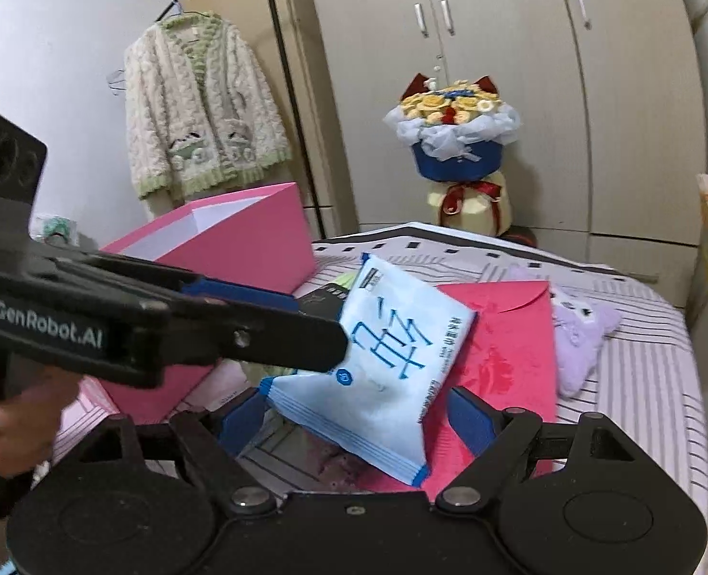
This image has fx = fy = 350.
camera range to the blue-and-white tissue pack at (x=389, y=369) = 16.0 cm.
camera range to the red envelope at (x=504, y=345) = 19.7 cm.
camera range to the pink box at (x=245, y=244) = 32.6 cm.
